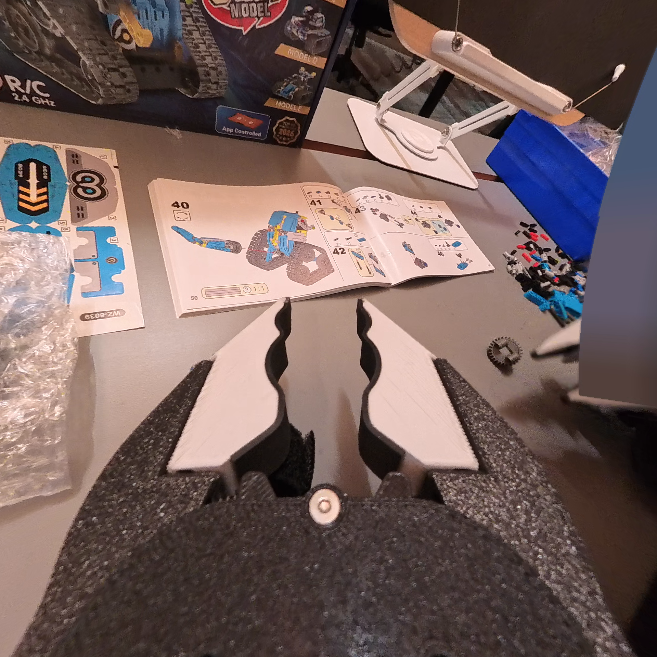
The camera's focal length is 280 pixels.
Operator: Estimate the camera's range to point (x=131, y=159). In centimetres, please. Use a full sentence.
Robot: Point (x=131, y=159) appears at a camera distance of 22.8 centimetres.
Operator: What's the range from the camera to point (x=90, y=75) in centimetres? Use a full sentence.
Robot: Point (x=90, y=75) is at a depth of 21.0 centimetres.
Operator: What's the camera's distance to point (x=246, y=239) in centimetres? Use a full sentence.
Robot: From where the picture was taken, point (x=246, y=239) is about 22.9 centimetres away.
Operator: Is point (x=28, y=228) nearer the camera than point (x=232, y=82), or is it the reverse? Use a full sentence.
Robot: Weighing point (x=28, y=228) against point (x=232, y=82) for camera distance, the nearer is point (x=28, y=228).
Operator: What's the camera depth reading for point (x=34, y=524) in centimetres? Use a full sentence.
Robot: Point (x=34, y=524) is at a depth of 11.6 centimetres.
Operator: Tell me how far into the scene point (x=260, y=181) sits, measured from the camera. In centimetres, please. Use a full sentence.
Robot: In this image, the depth of point (x=260, y=181) is roughly 27.5 centimetres.
